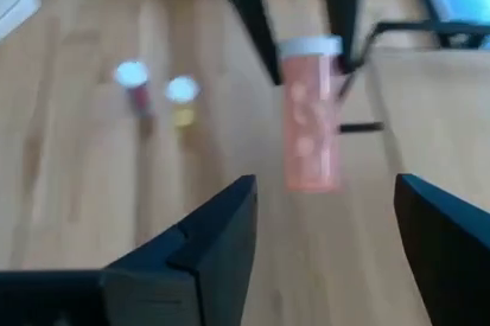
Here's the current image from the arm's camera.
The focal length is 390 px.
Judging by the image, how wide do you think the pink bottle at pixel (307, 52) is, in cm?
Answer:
1.8 cm
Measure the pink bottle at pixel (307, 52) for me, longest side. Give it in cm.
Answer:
5.4 cm
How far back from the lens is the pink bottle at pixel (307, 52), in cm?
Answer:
12.9 cm
